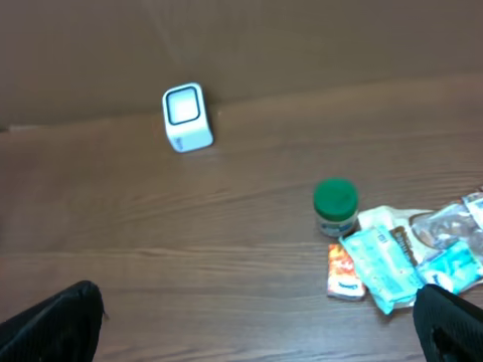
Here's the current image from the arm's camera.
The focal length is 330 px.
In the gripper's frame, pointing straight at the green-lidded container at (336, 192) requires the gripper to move down.
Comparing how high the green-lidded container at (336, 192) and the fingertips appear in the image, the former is higher.
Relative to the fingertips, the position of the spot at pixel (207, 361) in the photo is lower.
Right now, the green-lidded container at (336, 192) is 41.0 centimeters from the gripper tips.
